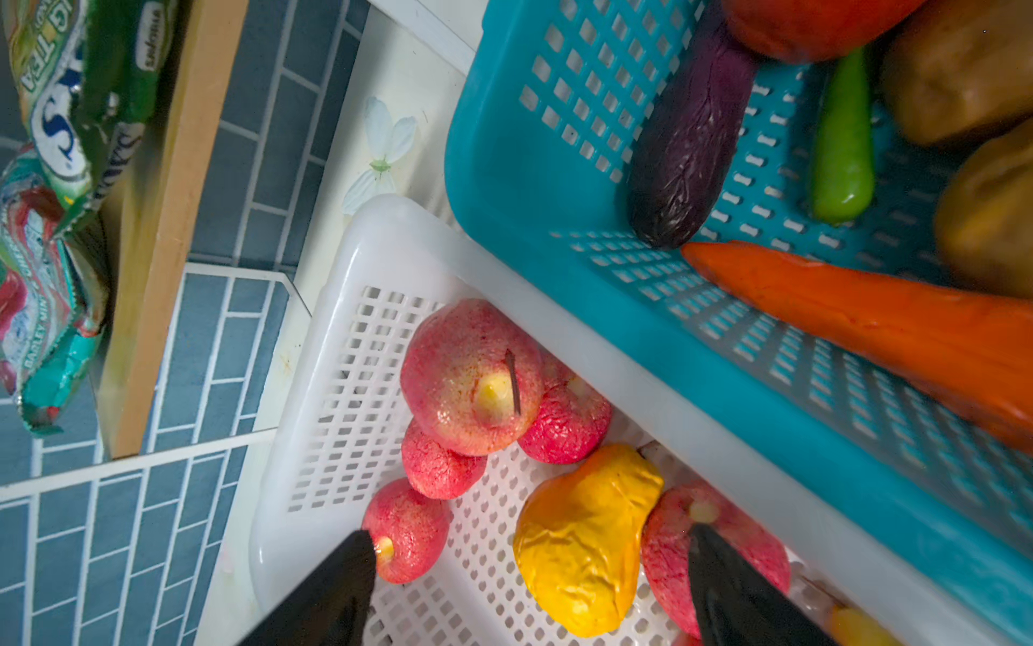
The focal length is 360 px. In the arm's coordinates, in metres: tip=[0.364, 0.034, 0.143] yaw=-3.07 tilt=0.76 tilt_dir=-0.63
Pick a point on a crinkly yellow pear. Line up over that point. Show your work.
Crinkly yellow pear: pixel (587, 537)
Spot straight below the gripper: (635, 452)
Gap right in the image ≈ -0.014 m
Gap up in the image ≈ -0.031 m
Image right, in the arm's axes = (cos(yaw), sin(yaw)) = (cos(-3.07), sin(-3.07)) = (-0.997, -0.072)
Image up, in the arm's axes = (-sin(yaw), cos(yaw)) = (0.072, -0.997)
Move = gap right × image right + gap up × image up = -0.014 × (-0.997, -0.072) + (-0.031) × (0.072, -0.997) = (0.012, 0.032) m
Target = tip + move = (0.364, 0.034) + (0.012, 0.032) = (0.376, 0.066) m
Length of the move = √(0.012² + 0.032²) = 0.034 m
Lined up already (within 0.02 m)? 0.034 ≥ 0.02, so no
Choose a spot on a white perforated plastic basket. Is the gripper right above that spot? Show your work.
White perforated plastic basket: pixel (335, 392)
Spot straight below the gripper: (635, 452)
Gap right in the image ≈ -0.161 m
Gap up in the image ≈ 0.020 m
Image right, in the arm's axes = (cos(yaw), sin(yaw)) = (cos(-3.07), sin(-3.07)) = (-0.997, -0.072)
Image up, in the arm's axes = (-sin(yaw), cos(yaw)) = (0.072, -0.997)
Move = gap right × image right + gap up × image up = -0.161 × (-0.997, -0.072) + 0.020 × (0.072, -0.997) = (0.162, -0.008) m
Target = tip + move = (0.364, 0.034) + (0.162, -0.008) = (0.526, 0.026) m
Length of the move = √(0.162² + (-0.008)²) = 0.162 m
Lined up (within 0.02 m)? 0.162 ≥ 0.02, so no
